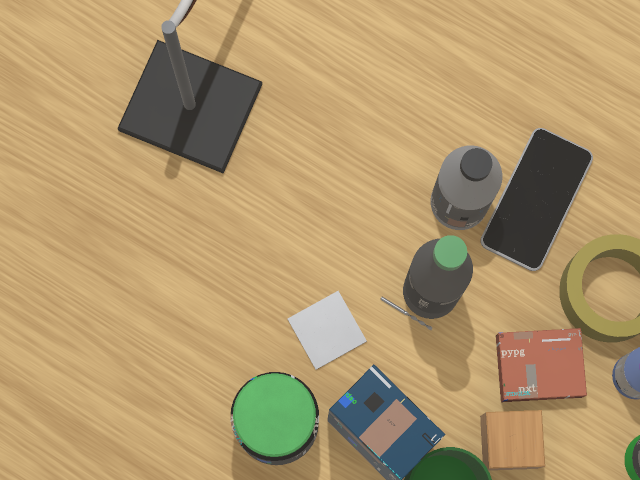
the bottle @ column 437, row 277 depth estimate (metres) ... 1.45
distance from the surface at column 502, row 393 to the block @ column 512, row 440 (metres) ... 0.06
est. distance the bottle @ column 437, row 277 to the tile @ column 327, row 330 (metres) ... 0.20
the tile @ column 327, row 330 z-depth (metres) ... 1.62
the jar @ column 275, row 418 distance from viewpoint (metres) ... 1.48
